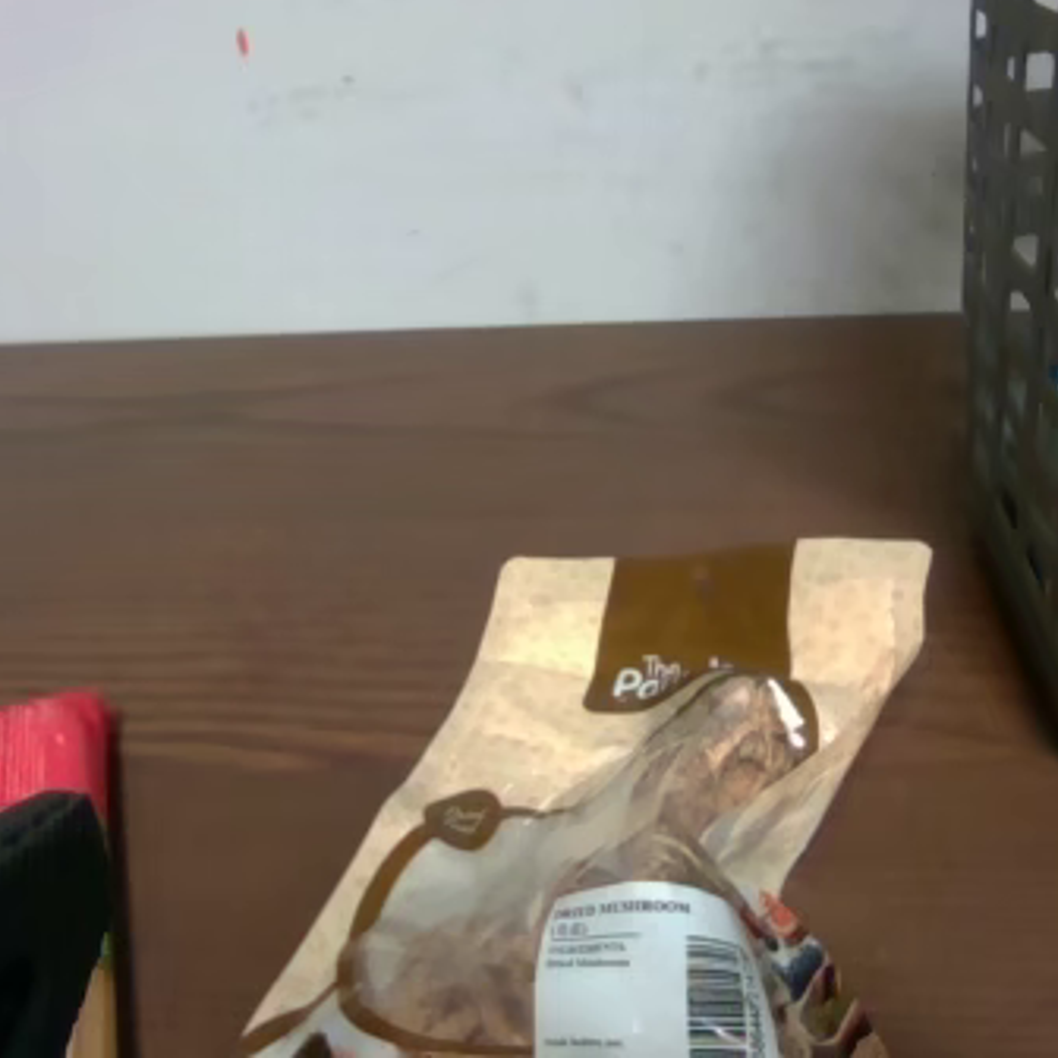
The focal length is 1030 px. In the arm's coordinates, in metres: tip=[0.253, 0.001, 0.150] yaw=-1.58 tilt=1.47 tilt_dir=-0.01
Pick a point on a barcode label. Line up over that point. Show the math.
Barcode label: at (725, 996)
Spot straight below the gripper: below the image
Gap right in the image: about 0.023 m
Gap up in the image: about 0.057 m
Image right, in the arm's axes = (cos(yaw), sin(yaw)) = (cos(-1.58), sin(-1.58)) = (-0.009, -1.000)
Image up, in the arm's axes = (-sin(yaw), cos(yaw)) = (1.000, -0.009)
Move = gap right * image right + gap up * image up = 0.023 * (-0.009, -1.000) + 0.057 * (1.000, -0.009) = (0.057, -0.024) m
Target = tip + move = (0.253, 0.001) + (0.057, -0.024) = (0.310, -0.023) m
Length of the move = sqrt(0.057^2 + (-0.024)^2) = 0.062 m
Already lined up (within 0.02 m)? 0.062 >= 0.02, so no
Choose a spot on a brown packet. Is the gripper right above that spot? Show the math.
Brown packet: at (558, 921)
Spot straight below the gripper: below the image
Gap right in the image: about -0.011 m
Gap up in the image: about 0.076 m
Image right, in the arm's axes = (cos(yaw), sin(yaw)) = (cos(-1.58), sin(-1.58)) = (-0.009, -1.000)
Image up, in the arm's axes = (-sin(yaw), cos(yaw)) = (1.000, -0.009)
Move = gap right * image right + gap up * image up = -0.011 * (-0.009, -1.000) + 0.076 * (1.000, -0.009) = (0.076, 0.010) m
Target = tip + move = (0.253, 0.001) + (0.076, 0.010) = (0.329, 0.011) m
Length of the move = sqrt(0.076^2 + 0.010^2) = 0.077 m
Lined up (within 0.02 m)? 0.077 >= 0.02, so no
